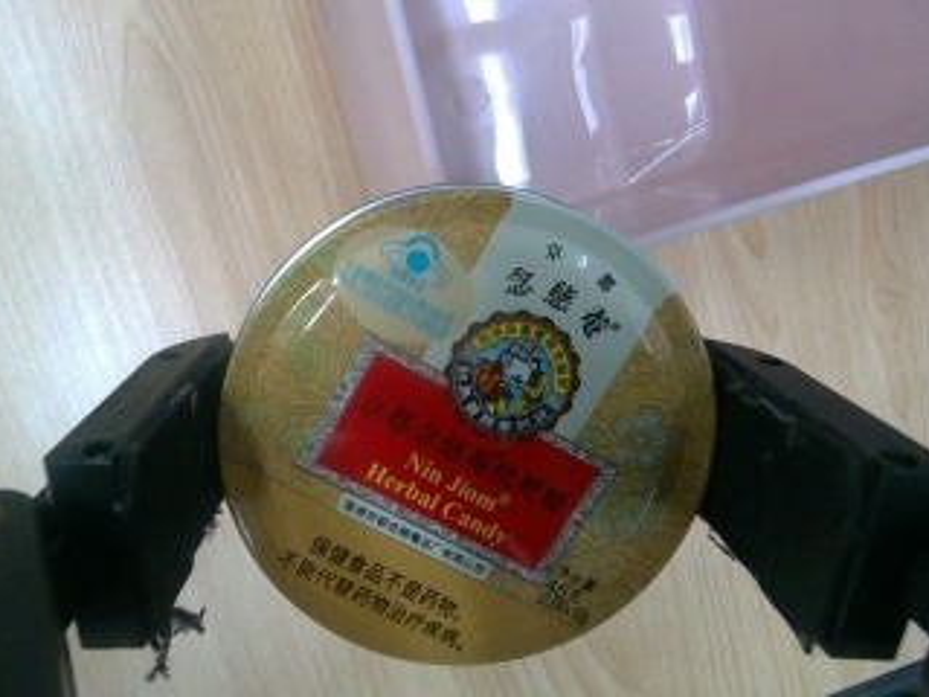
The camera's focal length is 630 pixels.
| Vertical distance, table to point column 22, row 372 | 0 millimetres |
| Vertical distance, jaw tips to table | 141 millimetres |
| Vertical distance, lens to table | 249 millimetres |
